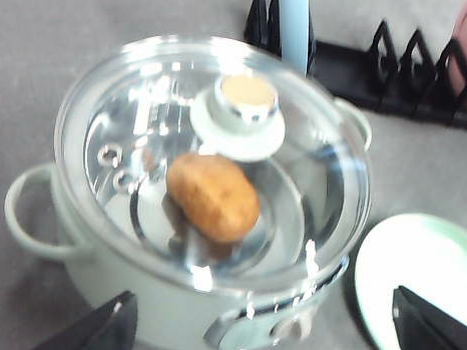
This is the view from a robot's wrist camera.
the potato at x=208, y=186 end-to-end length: 9.0 cm
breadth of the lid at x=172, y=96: 23.6 cm
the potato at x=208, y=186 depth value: 37.8 cm
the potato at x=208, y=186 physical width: 6.0 cm
